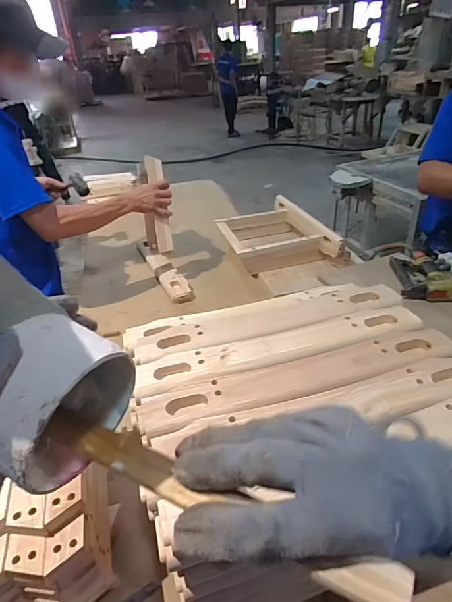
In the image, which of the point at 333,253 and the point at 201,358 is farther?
the point at 333,253

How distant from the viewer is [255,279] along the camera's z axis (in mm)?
1262

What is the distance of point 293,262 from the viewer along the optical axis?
52.36 inches

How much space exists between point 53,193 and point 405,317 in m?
1.244

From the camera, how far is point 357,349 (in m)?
0.629

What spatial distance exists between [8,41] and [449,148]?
127.9cm

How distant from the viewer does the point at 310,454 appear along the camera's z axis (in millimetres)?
177

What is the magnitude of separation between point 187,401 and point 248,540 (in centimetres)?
40.3

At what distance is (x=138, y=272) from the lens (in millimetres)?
1378

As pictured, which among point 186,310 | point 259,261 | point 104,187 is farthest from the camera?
point 104,187

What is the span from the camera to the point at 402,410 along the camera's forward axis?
52.6cm

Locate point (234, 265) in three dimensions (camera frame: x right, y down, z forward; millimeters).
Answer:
(29, -123, 1381)

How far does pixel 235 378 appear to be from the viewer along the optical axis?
1.929ft

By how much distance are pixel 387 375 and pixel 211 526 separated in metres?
0.467

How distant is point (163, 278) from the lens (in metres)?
1.299

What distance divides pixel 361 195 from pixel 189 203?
131.7cm

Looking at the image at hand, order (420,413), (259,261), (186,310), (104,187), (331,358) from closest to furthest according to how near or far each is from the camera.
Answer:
1. (420,413)
2. (331,358)
3. (186,310)
4. (259,261)
5. (104,187)

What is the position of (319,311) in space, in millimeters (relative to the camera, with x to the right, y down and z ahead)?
(170, 18, 717)

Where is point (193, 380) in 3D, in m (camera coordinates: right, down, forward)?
(-0.049, 0.119, 0.594)

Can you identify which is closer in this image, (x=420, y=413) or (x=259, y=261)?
(x=420, y=413)

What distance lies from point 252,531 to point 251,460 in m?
0.028

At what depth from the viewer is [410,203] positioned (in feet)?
7.623

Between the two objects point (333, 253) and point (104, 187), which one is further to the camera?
point (104, 187)
